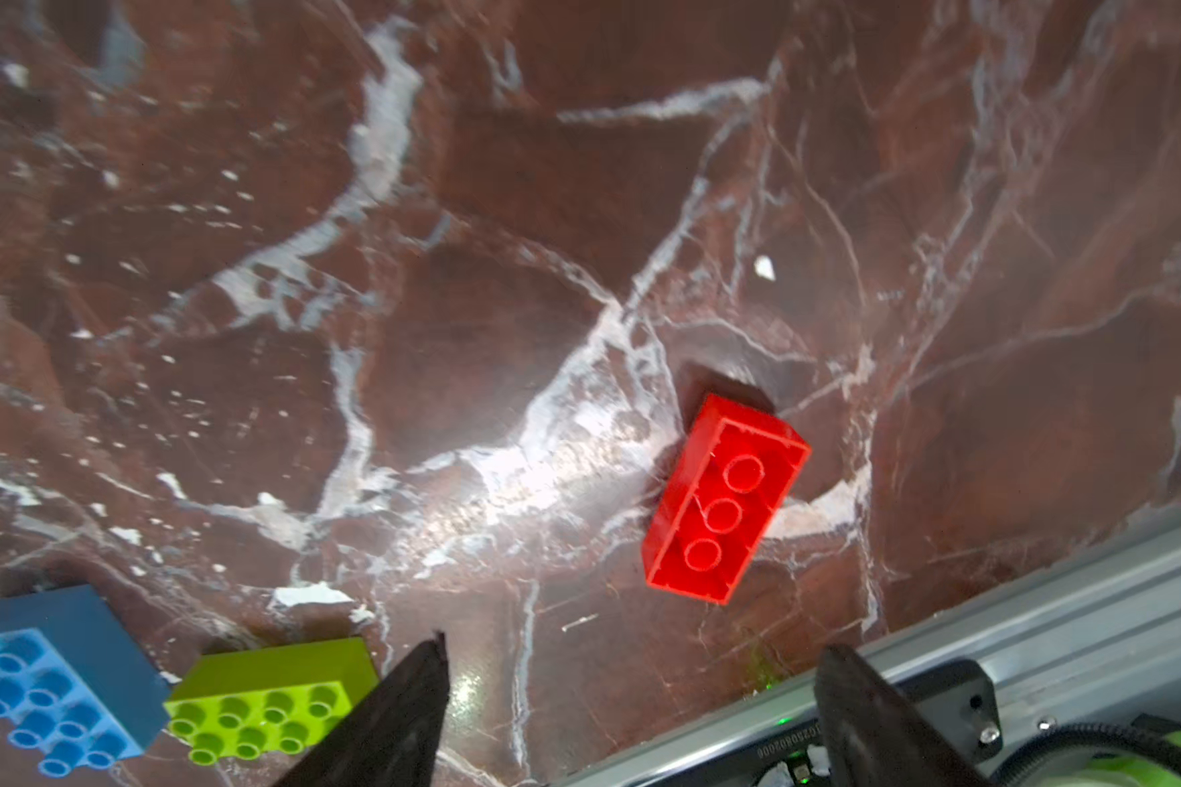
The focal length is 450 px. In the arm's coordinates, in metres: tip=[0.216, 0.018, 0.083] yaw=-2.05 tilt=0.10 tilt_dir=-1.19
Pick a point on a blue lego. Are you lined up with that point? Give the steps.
Blue lego: pixel (109, 698)
Where the gripper would land: (607, 465)
Error right in the picture ≈ -0.185 m
Error up in the picture ≈ -0.074 m
Picture right, in the arm's axes = (cos(yaw), sin(yaw)) = (cos(-2.05), sin(-2.05)) = (-0.461, -0.887)
Picture up, in the arm's axes = (-sin(yaw), cos(yaw)) = (0.887, -0.461)
Move = error right × picture right + error up × picture up = -0.185 × (-0.461, -0.887) + (-0.074) × (0.887, -0.461) = (0.020, 0.198) m
New position = tip + move = (0.216, 0.018) + (0.020, 0.198) = (0.236, 0.216) m
Length of the move = √(0.020² + 0.198²) = 0.199 m
Lined up (within 0.02 m)? 0.199 ≥ 0.02, so no
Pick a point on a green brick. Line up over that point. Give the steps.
Green brick: pixel (256, 701)
Where the gripper would land: (607, 465)
Error right in the picture ≈ -0.133 m
Error up in the picture ≈ -0.077 m
Picture right, in the arm's axes = (cos(yaw), sin(yaw)) = (cos(-2.05), sin(-2.05)) = (-0.461, -0.887)
Picture up, in the arm's axes = (-sin(yaw), cos(yaw)) = (0.887, -0.461)
Move = error right × picture right + error up × picture up = -0.133 × (-0.461, -0.887) + (-0.077) × (0.887, -0.461) = (-0.007, 0.153) m
New position = tip + move = (0.216, 0.018) + (-0.007, 0.153) = (0.209, 0.171) m
Length of the move = √((-0.007)² + 0.153²) = 0.153 m
Lined up already (within 0.02 m)? 0.153 ≥ 0.02, so no
